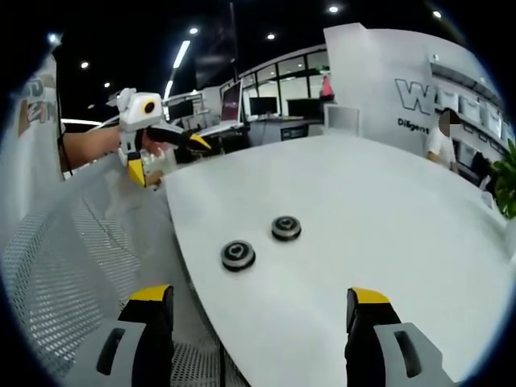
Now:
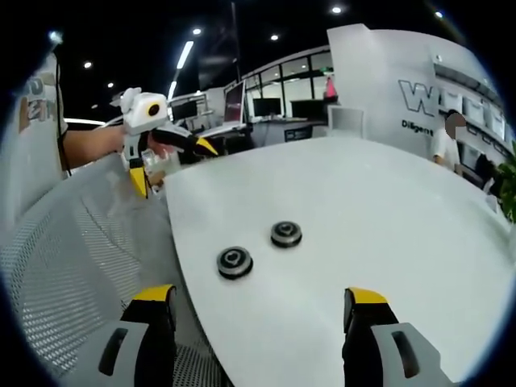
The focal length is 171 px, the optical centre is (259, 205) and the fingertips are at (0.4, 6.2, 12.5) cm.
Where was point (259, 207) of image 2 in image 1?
[258, 204]
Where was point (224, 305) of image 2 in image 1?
[229, 297]
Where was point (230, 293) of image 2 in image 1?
[234, 286]
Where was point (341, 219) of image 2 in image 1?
[338, 215]
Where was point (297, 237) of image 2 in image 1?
[296, 231]
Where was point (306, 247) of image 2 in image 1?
[305, 241]
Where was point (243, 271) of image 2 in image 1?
[246, 264]
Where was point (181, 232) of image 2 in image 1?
[183, 228]
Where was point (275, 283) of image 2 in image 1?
[277, 275]
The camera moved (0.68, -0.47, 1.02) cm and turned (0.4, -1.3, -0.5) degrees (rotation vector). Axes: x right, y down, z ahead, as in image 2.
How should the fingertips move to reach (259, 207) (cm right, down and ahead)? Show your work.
Same point in image 1: (258, 204)
Lens distortion: small
Corrected for the turn = (258, 204) rotated by (-0.4, 1.3, 0.5) degrees = (262, 205)
Shift in x = 262 − 259 = 3 px, too small to triangulate
Depth ≈ 32.2 cm
Right of the camera ≈ -0.1 cm
Down from the camera ≈ 0.5 cm
Offset = (right, down, depth) − fingertips = (-0.1, 0.5, 32.2) − (0.4, 6.2, 12.5) = (-0.5, -5.7, 19.7) cm
Between the fingers? no
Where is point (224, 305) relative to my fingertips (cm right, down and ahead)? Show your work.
Same point in image 1: (229, 297)
Lens distortion: too large to triangulate
Depth ≈ 15.9 cm
Right of the camera ≈ -3.8 cm
Down from the camera ≈ 10.9 cm
Offset = (right, down, depth) − fingertips = (-3.8, 10.9, 15.9) − (0.4, 6.2, 12.5) = (-4.2, 4.7, 3.4) cm
Between the fingers? no
